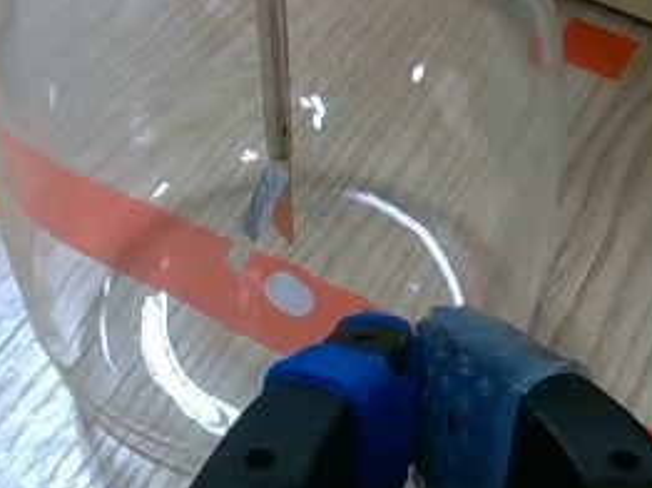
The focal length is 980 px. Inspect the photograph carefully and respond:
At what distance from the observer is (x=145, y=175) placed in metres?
0.13

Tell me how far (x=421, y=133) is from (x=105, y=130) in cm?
4.3

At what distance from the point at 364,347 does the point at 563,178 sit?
11.5cm

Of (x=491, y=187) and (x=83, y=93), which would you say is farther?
(x=491, y=187)

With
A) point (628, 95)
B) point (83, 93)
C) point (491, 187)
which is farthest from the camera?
point (628, 95)

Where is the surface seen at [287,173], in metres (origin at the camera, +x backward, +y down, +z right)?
(-0.133, -0.009, -0.005)

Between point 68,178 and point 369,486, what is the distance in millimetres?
58

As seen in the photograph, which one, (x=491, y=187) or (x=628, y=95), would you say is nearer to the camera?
(x=491, y=187)

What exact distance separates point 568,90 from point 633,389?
91mm

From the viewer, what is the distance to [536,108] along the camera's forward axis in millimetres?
154

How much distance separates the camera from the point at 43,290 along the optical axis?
152mm

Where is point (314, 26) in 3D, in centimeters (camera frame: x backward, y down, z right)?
(-12.3, -2.7, -0.1)

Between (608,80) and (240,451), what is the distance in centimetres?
18.2

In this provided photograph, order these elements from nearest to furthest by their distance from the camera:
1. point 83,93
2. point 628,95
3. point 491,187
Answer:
1. point 83,93
2. point 491,187
3. point 628,95

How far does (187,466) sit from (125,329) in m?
0.04

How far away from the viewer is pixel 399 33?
0.13 metres

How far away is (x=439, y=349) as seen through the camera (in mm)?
135

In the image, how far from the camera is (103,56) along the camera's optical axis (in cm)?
12.6

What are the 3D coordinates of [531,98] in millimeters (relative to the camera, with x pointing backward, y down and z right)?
(-151, -22, 31)

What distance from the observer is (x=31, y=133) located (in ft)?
0.44

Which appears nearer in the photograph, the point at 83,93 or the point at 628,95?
the point at 83,93

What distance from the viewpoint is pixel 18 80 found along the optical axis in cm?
13.4

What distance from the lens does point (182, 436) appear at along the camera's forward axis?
0.549ft
